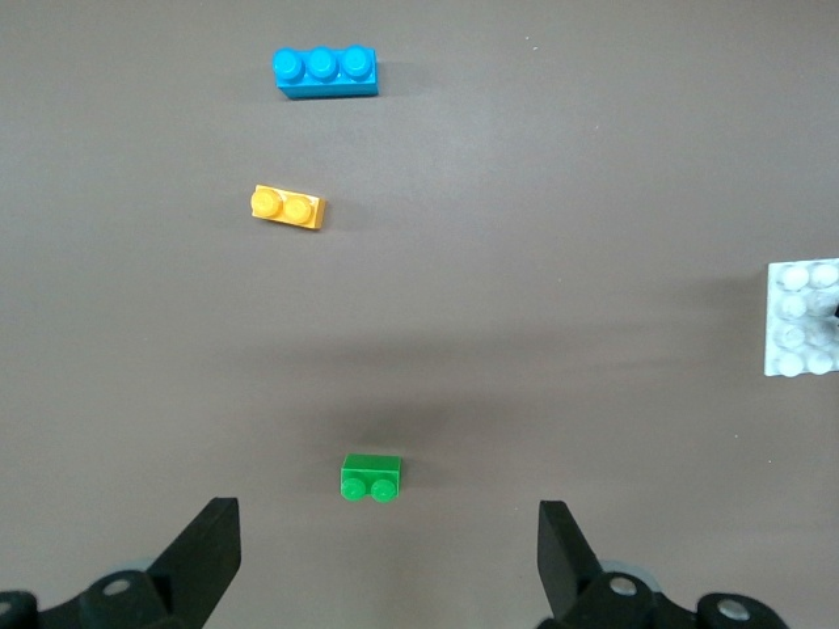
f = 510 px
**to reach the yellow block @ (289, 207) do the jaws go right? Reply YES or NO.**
NO

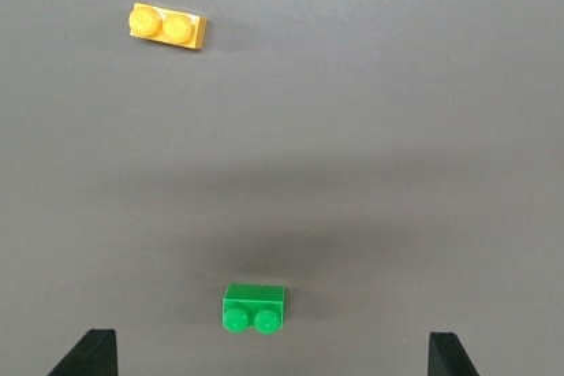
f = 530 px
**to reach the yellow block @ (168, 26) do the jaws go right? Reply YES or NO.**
NO

